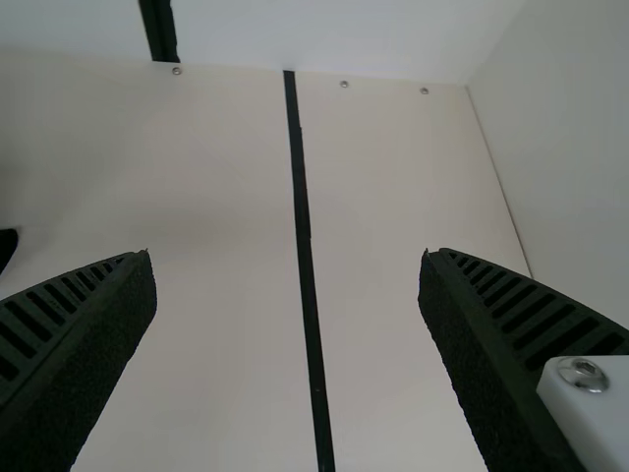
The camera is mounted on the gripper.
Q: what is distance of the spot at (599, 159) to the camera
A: ~43.4cm
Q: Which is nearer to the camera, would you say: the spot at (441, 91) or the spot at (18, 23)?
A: The spot at (18, 23)
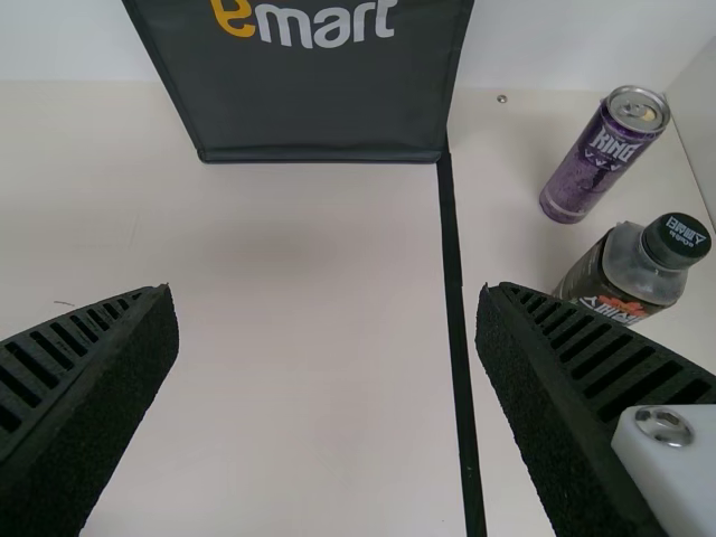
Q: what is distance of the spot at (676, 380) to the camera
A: ~7.2cm
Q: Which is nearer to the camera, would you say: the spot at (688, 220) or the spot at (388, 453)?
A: The spot at (688, 220)
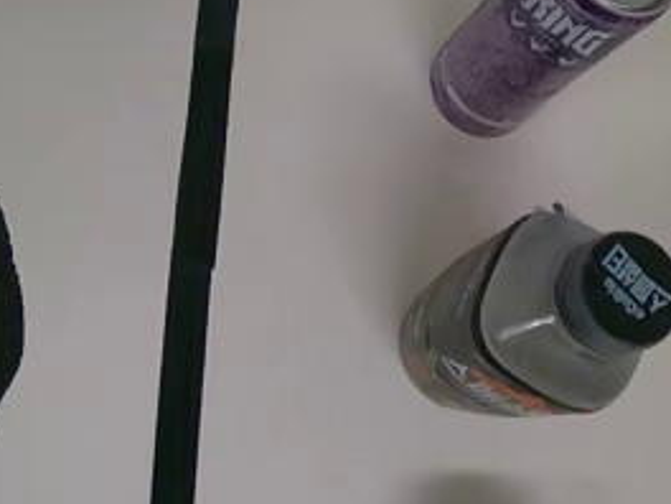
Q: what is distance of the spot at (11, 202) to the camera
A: ~44.6cm
